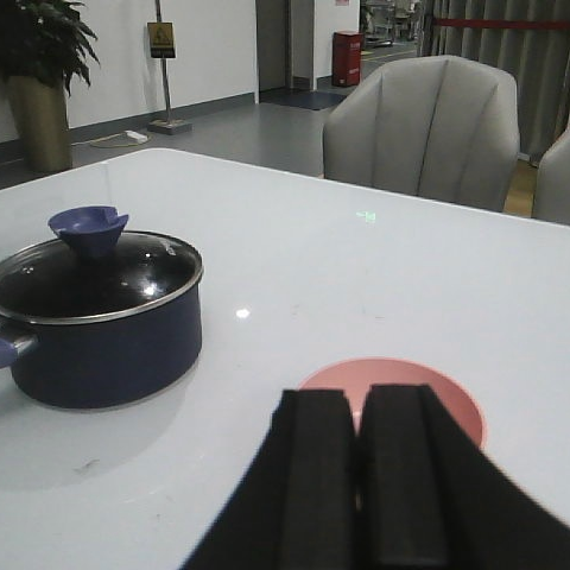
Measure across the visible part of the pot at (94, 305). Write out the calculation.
Real size ≈ 17.8 cm
Opposite edges: (49, 404), (131, 231)
Size in pixels = sqrt((131 - 49)^2 + (404 - 231)^2) = 191 px
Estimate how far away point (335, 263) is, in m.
0.75
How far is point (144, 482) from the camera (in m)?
0.41
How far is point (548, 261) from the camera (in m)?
0.77
